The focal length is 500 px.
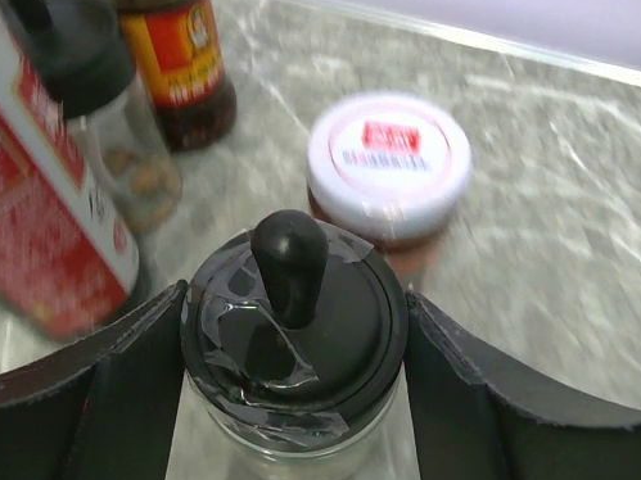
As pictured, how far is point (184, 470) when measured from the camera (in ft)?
0.704

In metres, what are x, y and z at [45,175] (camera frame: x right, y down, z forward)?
(-0.089, -0.021, 0.162)

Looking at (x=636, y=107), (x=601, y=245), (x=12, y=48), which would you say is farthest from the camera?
(x=636, y=107)

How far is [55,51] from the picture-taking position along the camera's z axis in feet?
0.650

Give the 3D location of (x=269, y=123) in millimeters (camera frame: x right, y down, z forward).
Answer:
(-34, -76, 328)

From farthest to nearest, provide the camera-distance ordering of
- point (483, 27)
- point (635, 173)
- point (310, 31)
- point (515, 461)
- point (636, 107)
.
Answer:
point (483, 27), point (310, 31), point (636, 107), point (635, 173), point (515, 461)

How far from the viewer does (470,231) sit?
28.1cm

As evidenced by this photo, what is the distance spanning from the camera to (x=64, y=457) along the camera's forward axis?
7.4 cm

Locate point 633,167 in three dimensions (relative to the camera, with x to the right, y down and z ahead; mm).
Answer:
(192, -45, 306)

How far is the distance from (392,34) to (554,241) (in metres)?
0.203

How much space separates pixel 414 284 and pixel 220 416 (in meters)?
0.126

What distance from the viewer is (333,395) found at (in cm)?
11.6

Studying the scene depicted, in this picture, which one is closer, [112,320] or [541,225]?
[112,320]

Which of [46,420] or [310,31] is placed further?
[310,31]

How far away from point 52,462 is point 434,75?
341mm

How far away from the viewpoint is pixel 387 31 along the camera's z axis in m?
0.382

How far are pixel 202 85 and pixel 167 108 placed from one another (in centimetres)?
2.3

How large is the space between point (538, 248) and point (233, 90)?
206mm

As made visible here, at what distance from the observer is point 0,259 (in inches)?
6.69

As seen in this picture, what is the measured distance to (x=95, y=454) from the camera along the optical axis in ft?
0.275

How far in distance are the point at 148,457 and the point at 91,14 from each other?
18.8 centimetres

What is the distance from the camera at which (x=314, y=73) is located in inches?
14.00

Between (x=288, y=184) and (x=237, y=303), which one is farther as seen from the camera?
(x=288, y=184)
